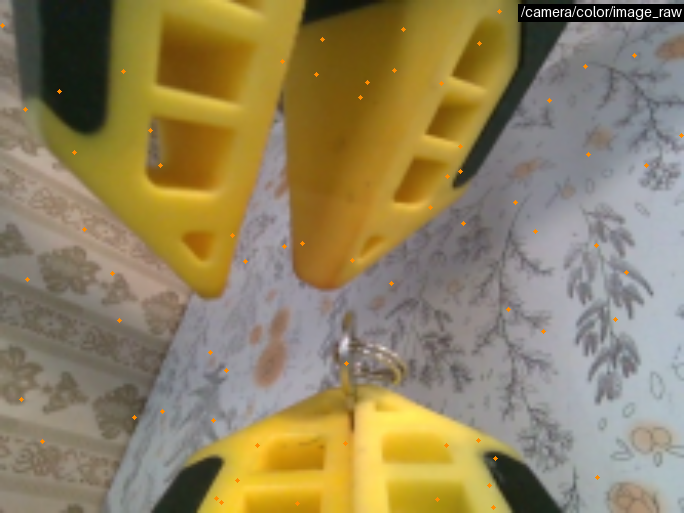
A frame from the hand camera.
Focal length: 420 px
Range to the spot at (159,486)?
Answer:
~414 mm
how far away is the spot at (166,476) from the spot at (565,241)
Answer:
~424 mm
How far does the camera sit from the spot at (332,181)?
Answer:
~85 mm
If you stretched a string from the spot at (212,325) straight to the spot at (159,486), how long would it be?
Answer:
~182 mm
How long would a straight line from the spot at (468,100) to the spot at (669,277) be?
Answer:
~173 mm
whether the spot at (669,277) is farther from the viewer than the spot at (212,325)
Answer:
no
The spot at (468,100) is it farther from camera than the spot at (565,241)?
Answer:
no
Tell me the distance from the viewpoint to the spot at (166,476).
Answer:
~416 mm
